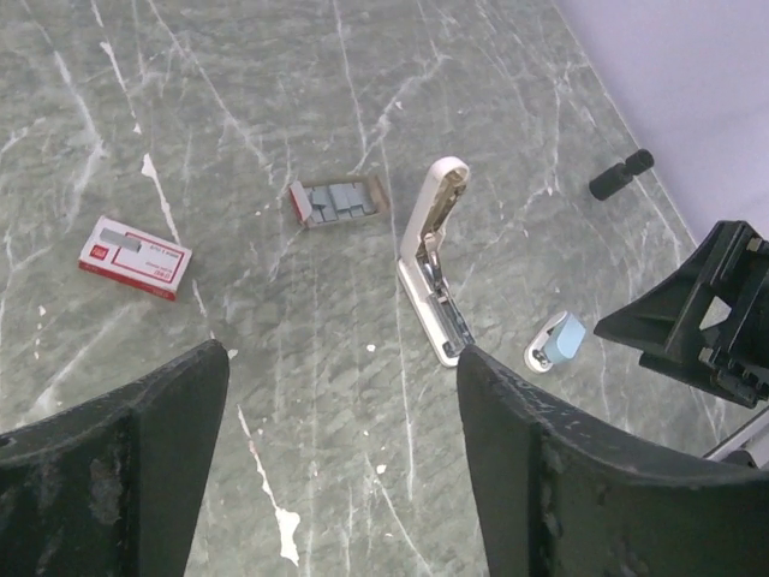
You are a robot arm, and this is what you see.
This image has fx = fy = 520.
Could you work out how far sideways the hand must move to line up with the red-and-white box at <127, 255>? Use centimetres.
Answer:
16.0 left
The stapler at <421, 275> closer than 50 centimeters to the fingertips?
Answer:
yes
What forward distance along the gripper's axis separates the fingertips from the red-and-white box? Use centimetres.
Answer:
16.8
